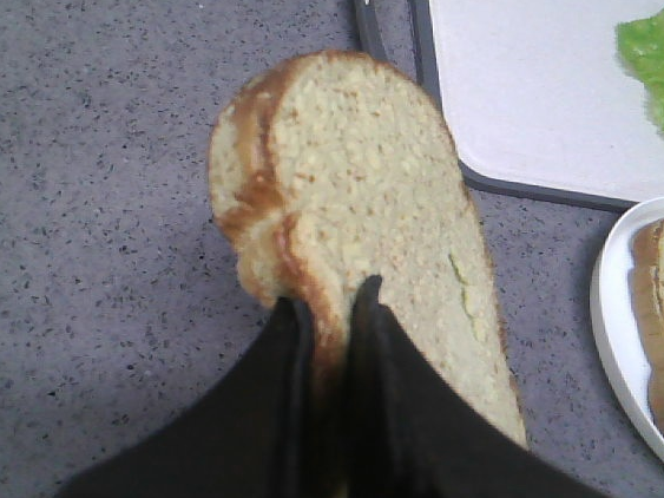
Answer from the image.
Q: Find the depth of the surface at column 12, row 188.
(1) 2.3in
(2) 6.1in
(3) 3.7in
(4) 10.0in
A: (4)
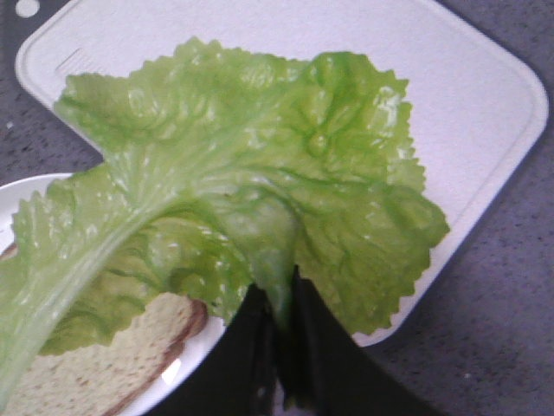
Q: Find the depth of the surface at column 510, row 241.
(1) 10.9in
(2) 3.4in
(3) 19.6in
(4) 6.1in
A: (1)
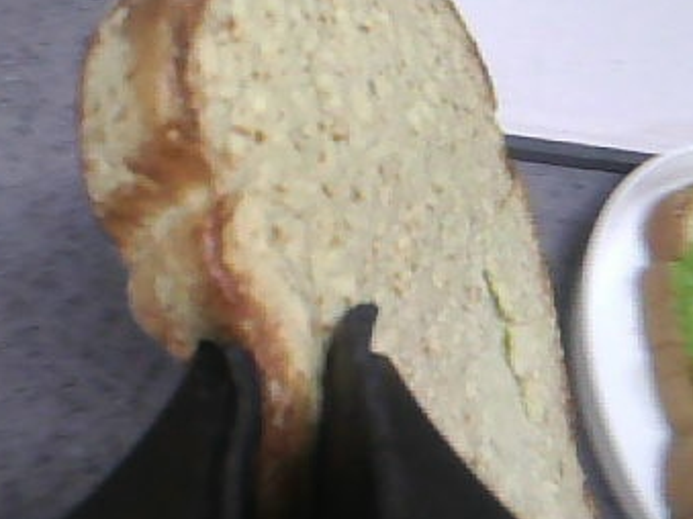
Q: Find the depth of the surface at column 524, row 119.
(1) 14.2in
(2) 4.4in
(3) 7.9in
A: (1)
